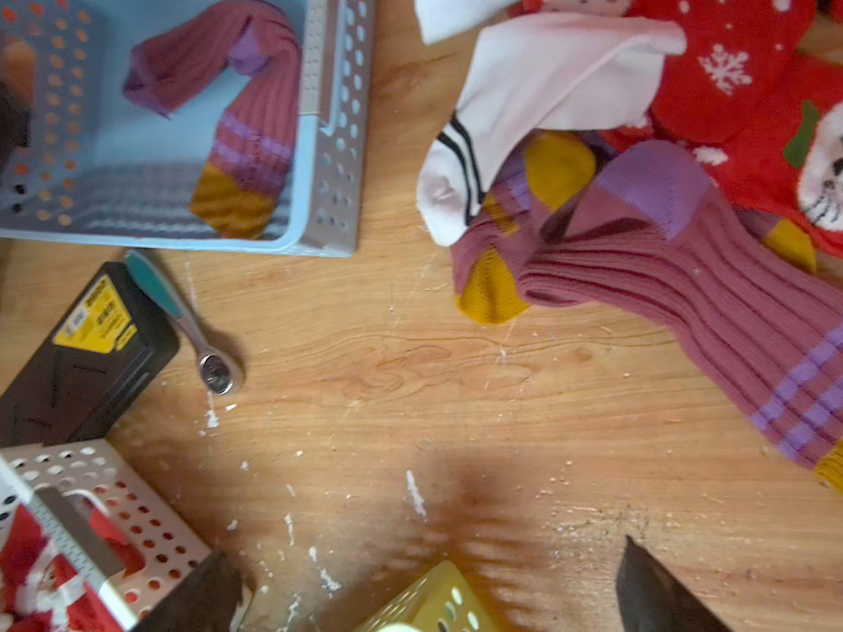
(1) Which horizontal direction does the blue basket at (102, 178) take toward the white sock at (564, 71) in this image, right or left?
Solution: right
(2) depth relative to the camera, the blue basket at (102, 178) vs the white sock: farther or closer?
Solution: farther
